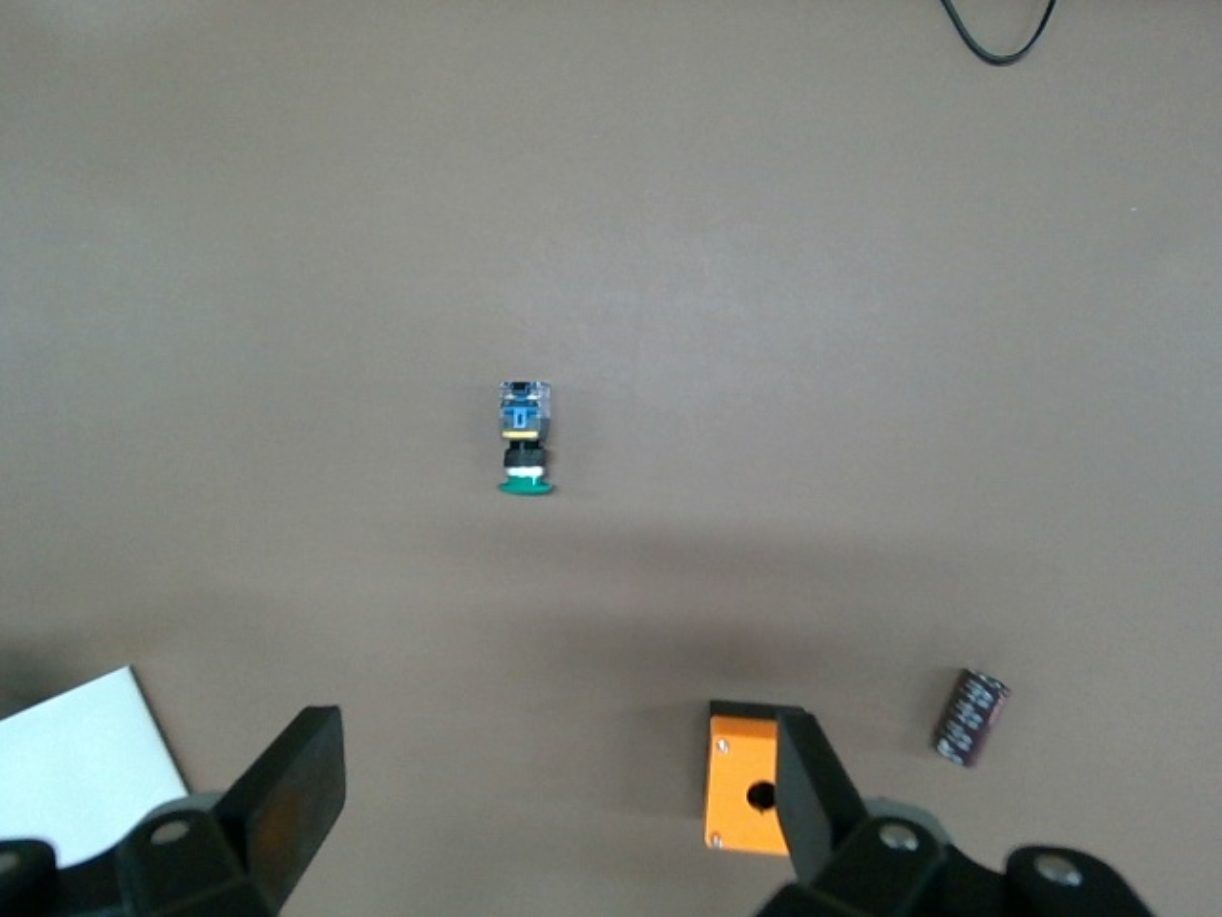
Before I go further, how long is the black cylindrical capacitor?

I'd guess 0.064 m.

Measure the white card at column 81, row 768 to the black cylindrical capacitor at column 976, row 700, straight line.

Best guess: 0.626 m.

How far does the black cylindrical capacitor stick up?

I'd say 0.029 m.

